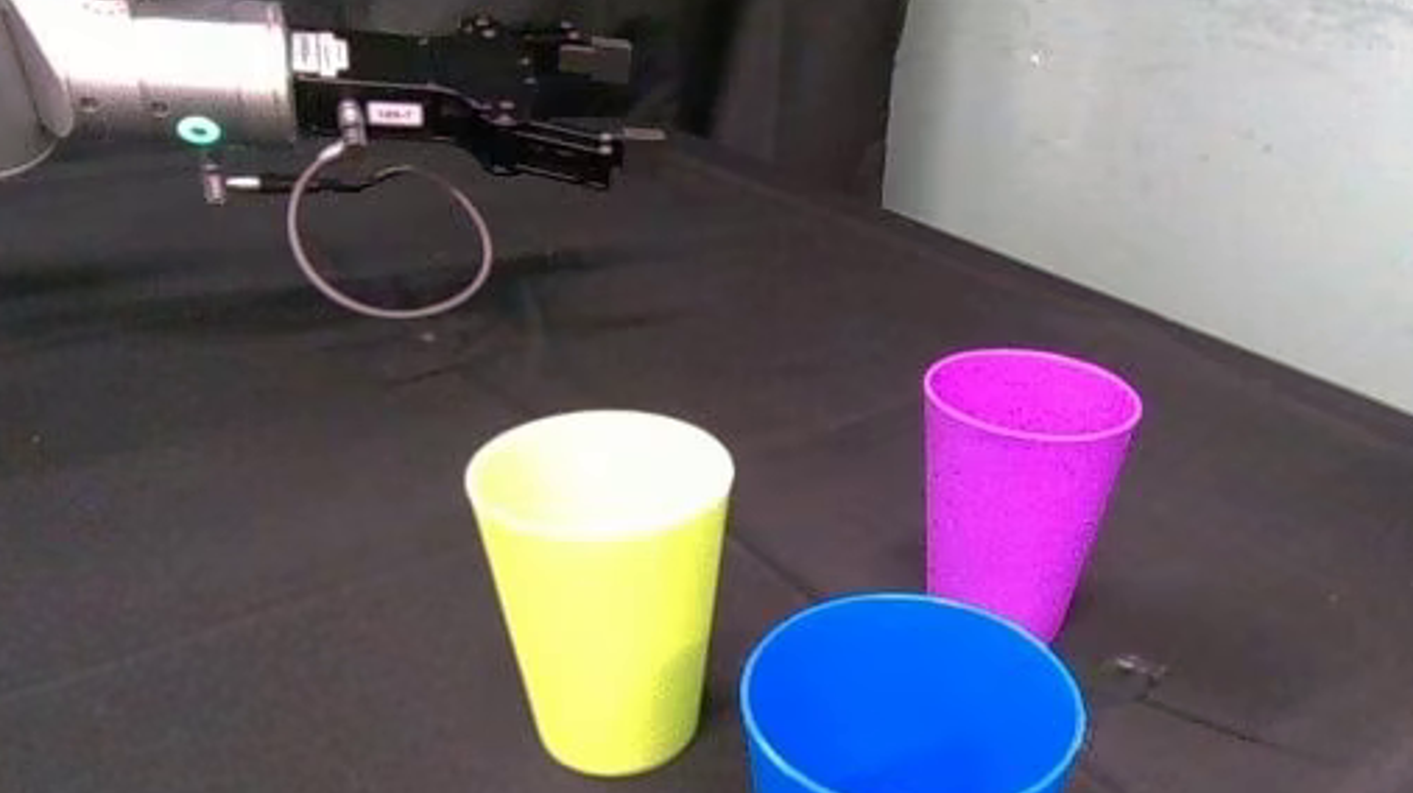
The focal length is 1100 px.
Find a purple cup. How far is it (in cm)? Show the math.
Position in the image: (1026, 478)
Endpoints: (924, 448), (1104, 516)
Size in pixels = √((1104 - 924)² + (516 - 448)²) = 192 px
Physical size ≈ 5.6 cm
Distance from the camera = focal length × physical size / size in pixels = 1100 × 5.6 / 192 = 32.1 cm
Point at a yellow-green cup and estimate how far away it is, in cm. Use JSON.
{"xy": [601, 587], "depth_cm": 24.8}
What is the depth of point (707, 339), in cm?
55.2
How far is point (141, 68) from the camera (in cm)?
40.8
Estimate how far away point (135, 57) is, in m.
0.406
